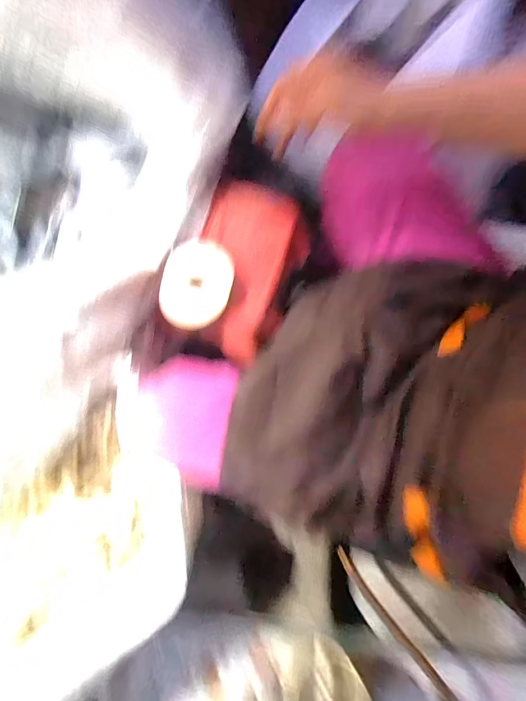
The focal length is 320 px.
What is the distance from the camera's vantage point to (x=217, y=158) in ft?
1.514

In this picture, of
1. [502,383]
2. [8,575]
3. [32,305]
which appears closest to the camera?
[502,383]

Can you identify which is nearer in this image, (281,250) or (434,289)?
(434,289)

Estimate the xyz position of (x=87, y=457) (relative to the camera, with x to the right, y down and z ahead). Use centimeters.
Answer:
(-24.6, 15.1, 45.0)

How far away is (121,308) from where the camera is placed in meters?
0.432

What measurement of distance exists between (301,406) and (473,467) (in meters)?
0.183

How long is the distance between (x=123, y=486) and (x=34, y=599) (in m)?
0.146

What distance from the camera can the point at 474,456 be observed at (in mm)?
306

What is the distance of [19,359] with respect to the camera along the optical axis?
1.513 feet

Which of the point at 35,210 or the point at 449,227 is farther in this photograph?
the point at 35,210

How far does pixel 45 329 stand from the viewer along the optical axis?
1.610ft

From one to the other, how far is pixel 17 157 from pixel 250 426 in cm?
50.8

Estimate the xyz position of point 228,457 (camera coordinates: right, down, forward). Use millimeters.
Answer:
(-39, 124, 372)

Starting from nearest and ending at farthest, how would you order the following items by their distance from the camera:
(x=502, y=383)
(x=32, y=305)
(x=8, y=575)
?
(x=502, y=383), (x=8, y=575), (x=32, y=305)

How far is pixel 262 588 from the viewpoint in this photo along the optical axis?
0.540 metres

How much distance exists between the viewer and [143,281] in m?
0.452

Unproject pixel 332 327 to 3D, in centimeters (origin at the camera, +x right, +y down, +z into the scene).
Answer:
(9.2, -3.0, 42.9)

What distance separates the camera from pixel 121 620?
37.1 cm

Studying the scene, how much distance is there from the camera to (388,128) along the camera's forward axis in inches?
13.61

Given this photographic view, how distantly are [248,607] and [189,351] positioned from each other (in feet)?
1.406

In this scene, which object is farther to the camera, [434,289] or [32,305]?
[32,305]

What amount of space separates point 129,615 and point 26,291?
0.458m

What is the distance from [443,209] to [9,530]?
2.156 ft
